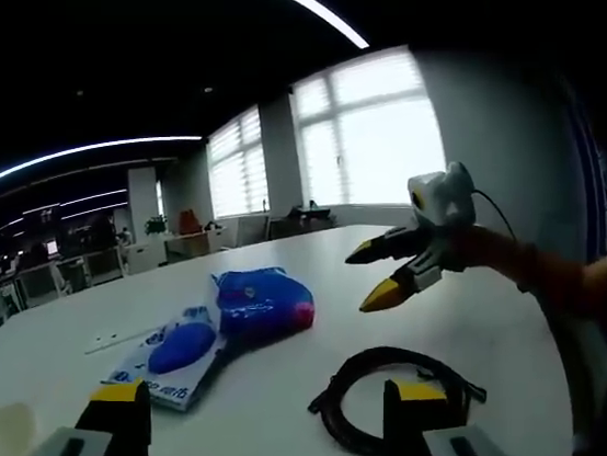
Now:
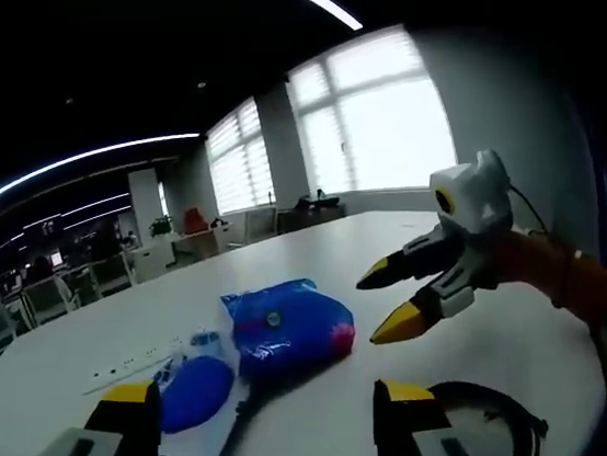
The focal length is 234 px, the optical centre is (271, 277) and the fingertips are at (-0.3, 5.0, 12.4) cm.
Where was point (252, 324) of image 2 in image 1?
[233, 294]
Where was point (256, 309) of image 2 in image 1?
[238, 284]
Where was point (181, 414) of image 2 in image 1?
[170, 360]
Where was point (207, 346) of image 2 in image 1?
[196, 317]
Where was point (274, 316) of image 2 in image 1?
[250, 290]
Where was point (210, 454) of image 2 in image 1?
[192, 382]
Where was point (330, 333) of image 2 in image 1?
[294, 308]
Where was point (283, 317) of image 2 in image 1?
[257, 291]
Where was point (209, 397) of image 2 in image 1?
[194, 349]
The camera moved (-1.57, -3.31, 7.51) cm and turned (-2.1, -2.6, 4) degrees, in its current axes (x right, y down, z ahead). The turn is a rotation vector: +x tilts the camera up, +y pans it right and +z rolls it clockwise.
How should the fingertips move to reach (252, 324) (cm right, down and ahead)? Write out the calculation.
In image 1: (233, 294)
Lens distortion: small
Corrected for the turn = (233, 294) rotated by (2.1, 2.6, -4) degrees = (245, 288)
Parallax in y = 288 - 324 = -36 px
Pixels from centre = 288 - 277 = 11 px
Depth = (focal length * move down - pixels from centre * move ahead) / parallax = (234 * (-3.31) - 11 * 7.51) / (-36) = (-774.54 - 82.61) / (-36) = -857.15 / (-36) = 23.8 cm
Right of the camera = (x - centre x) * depth / focal length = (252 - 271) * 23.8 / 234 = -1.9 cm
Down from the camera = (y - centre y) * depth / focal length = (324 - 277) * 23.8 / 234 = 4.8 cm
From the fingertips = (right, down, depth) - fingertips = (-1.9, 4.8, 23.8) - (-0.3, 5.0, 12.4) = (-1.6, -0.2, 11.4) cm
Between the fingers? no
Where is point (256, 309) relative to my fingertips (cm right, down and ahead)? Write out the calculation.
In image 1: (238, 284)
Lens distortion: small
Corrected for the turn = (238, 284) rotated by (2.1, 2.6, -4) degrees = (249, 277)
Parallax in y = 277 - 309 = -32 px
Pixels from centre = 277 - 277 = 0 px
Depth = (focal length * move down - pixels from centre * move ahead) / parallax = (234 * (-3.31) - 0 * 7.51) / (-32) = (-774.54 - 0) / (-32) = -774.54 / (-32) = 24.2 cm
Right of the camera = (x - centre x) * depth / focal length = (256 - 271) * 24.2 / 234 = -1.6 cm
Down from the camera = (y - centre y) * depth / focal length = (309 - 277) * 24.2 / 234 = 3.3 cm
From the fingertips = (right, down, depth) - fingertips = (-1.6, 3.3, 24.2) - (-0.3, 5.0, 12.4) = (-1.3, -1.7, 11.8) cm
Between the fingers? no
